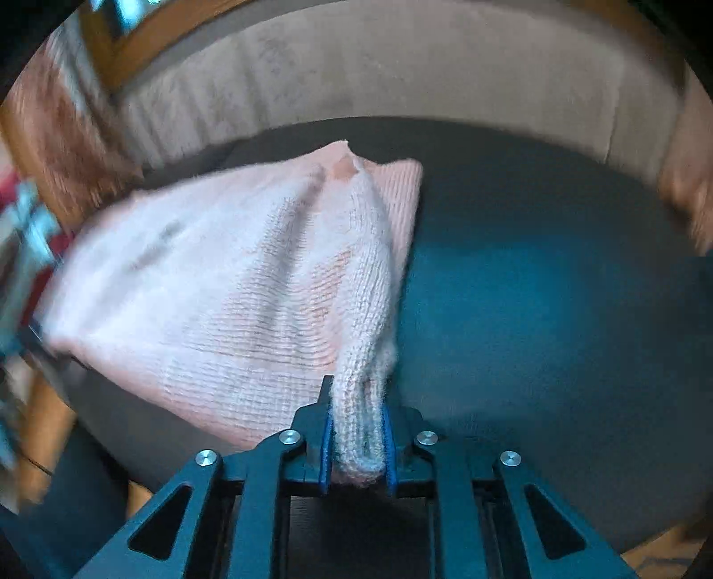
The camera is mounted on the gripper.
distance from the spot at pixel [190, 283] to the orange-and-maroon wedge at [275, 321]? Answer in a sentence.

This photo doesn't show any orange-and-maroon wedge.

Can you see the sweater? Answer yes or no.

yes

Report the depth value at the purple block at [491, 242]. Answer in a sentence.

I can't see the purple block here.

